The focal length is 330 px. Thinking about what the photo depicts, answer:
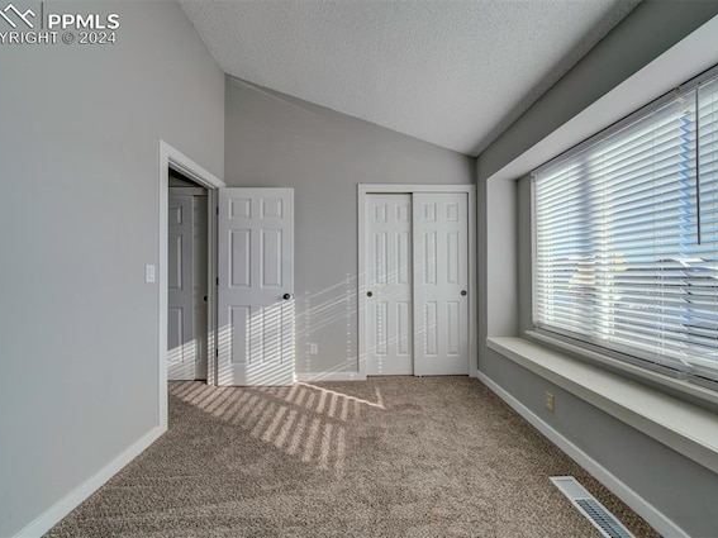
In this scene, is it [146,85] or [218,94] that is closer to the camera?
[146,85]

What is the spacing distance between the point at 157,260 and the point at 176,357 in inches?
63.6

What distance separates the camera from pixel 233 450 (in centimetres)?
209

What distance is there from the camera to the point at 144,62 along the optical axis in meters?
2.12

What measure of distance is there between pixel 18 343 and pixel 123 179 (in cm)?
102

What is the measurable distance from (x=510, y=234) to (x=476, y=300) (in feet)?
2.51

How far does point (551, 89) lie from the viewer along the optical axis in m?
2.16

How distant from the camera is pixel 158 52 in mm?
2265

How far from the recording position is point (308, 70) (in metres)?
2.89

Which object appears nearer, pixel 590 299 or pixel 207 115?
pixel 590 299

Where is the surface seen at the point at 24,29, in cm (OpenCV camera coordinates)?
(-142, -102, 142)

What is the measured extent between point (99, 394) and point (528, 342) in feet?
10.1

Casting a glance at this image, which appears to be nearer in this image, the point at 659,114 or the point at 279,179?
the point at 659,114

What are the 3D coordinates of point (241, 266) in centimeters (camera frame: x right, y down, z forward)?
(-117, -3, 328)

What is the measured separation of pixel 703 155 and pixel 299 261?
9.77 ft

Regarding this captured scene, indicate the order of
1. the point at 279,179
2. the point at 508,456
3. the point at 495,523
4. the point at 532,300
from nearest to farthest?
the point at 495,523, the point at 508,456, the point at 532,300, the point at 279,179

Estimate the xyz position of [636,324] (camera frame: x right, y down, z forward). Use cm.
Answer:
(157, 32, 182)

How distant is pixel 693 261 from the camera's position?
4.93 feet

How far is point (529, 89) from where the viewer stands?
2249 mm

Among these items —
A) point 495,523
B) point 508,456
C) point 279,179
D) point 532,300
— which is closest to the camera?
point 495,523

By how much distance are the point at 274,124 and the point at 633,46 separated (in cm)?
293

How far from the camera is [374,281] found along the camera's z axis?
353 centimetres

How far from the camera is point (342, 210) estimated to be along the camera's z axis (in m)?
3.43
